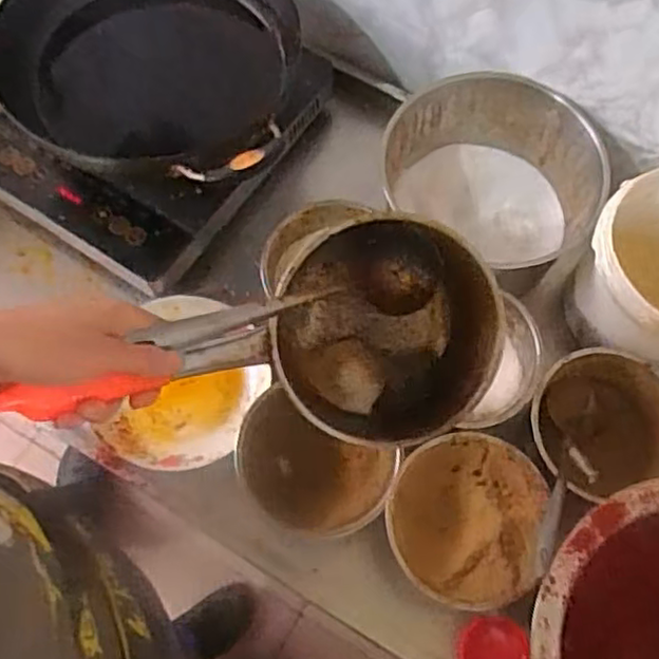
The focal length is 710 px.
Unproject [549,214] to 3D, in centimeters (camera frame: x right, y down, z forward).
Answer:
(26.4, -13.7, 82.0)

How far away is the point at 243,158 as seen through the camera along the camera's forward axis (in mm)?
662

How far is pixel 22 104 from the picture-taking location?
0.89m

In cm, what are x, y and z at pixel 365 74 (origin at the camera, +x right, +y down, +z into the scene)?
(5.1, -33.2, 90.7)

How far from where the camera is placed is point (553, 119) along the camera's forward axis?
2.568 feet

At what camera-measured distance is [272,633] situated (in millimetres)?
1253

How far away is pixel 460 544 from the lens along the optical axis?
0.65m

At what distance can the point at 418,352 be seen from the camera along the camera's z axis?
1.978 feet

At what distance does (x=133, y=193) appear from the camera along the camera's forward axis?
2.488 ft

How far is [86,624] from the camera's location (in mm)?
490

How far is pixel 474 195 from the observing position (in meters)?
0.89

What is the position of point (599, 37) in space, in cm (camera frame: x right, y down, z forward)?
(26.9, -28.9, 67.8)
